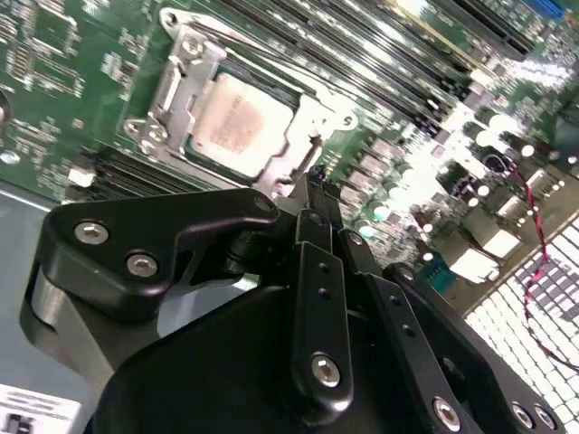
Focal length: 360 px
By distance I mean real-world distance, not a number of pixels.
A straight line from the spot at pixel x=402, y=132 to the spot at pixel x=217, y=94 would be 9.6 centimeters long.
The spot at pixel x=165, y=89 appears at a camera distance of 16.8 centimeters.
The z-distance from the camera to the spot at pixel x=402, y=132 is 18.8 centimeters.
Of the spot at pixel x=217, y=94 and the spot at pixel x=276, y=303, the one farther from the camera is the spot at pixel x=217, y=94.
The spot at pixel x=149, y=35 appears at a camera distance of 16.1 centimeters.
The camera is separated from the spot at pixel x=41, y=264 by 6.9 centimeters.
